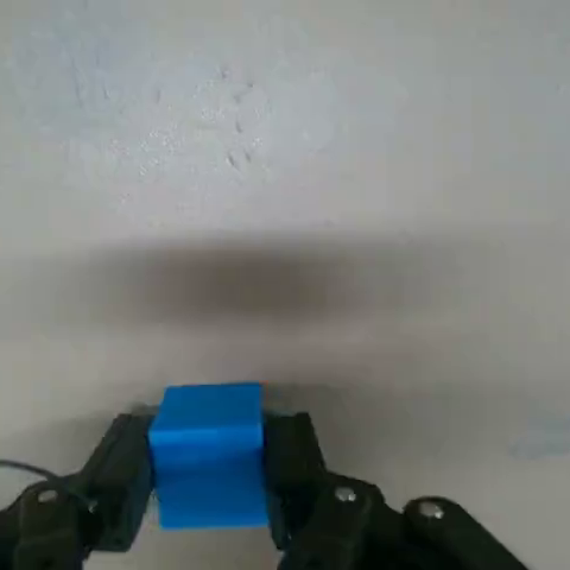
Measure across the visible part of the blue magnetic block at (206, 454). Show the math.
True size ≈ 4.7 cm
Edge pixels: (203, 385), (211, 527)
Size in pixels = sqrt((211 - 203)^2 + (527 - 385)^2) = 142 px
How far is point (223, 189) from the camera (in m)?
0.160
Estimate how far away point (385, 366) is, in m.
0.171
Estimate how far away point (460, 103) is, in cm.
15.5
